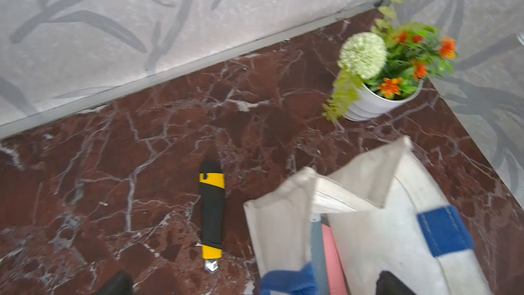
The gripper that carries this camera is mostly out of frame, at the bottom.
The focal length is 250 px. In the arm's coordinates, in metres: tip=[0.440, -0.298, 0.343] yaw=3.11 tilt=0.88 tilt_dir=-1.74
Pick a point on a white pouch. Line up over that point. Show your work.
White pouch: pixel (385, 238)
Going straight down, the gripper lands at: (222, 263)
Error right in the picture ≈ 0.170 m
Error up in the picture ≈ 0.026 m
Picture right, in the arm's axes = (cos(yaw), sin(yaw)) = (cos(3.11), sin(3.11)) = (-1.000, 0.032)
Picture up, in the arm's axes = (-sin(yaw), cos(yaw)) = (-0.032, -1.000)
Move = error right × picture right + error up × picture up = 0.170 × (-1.000, 0.032) + 0.026 × (-0.032, -1.000) = (-0.171, -0.021) m
New position = tip + move = (0.440, -0.298) + (-0.171, -0.021) = (0.269, -0.319) m
Distance to move = √((-0.171)² + (-0.021)²) = 0.172 m
Lined up already (within 0.02 m)? 0.172 ≥ 0.02, so no
